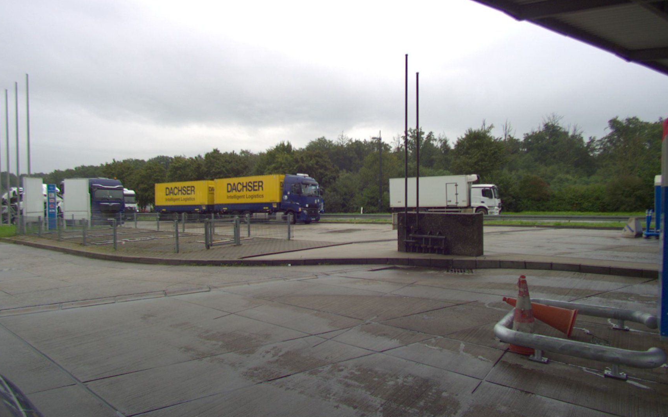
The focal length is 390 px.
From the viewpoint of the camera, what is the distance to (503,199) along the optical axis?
40.6m

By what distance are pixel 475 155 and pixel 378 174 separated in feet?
41.0

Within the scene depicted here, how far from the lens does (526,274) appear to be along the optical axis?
809 cm

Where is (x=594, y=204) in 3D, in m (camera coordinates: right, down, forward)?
(25.11, -0.44, 38.50)

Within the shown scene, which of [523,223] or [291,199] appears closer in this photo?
[523,223]

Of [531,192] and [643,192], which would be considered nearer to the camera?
[643,192]

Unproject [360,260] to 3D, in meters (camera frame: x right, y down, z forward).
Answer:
(0.63, 1.23, 9.58)

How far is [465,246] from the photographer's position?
9785 mm

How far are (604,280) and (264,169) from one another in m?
50.3

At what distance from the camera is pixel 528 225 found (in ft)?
79.0

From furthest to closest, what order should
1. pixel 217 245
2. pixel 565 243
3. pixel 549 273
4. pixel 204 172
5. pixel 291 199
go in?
pixel 204 172 → pixel 291 199 → pixel 565 243 → pixel 217 245 → pixel 549 273

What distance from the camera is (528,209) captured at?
4113 cm

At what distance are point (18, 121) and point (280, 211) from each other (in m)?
19.4

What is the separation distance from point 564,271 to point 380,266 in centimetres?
381

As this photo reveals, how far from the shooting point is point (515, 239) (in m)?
16.4

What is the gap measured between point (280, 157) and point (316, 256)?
152 feet

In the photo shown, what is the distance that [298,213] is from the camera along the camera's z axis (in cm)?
3068

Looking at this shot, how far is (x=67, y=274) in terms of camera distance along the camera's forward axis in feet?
28.7

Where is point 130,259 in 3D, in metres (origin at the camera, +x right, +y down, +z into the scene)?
(-5.61, 1.35, 10.57)

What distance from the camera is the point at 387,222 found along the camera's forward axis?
100.0 ft

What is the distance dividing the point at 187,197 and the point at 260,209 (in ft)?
31.5

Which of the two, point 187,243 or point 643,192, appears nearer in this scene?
point 187,243

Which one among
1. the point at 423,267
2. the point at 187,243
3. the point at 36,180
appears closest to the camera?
the point at 423,267
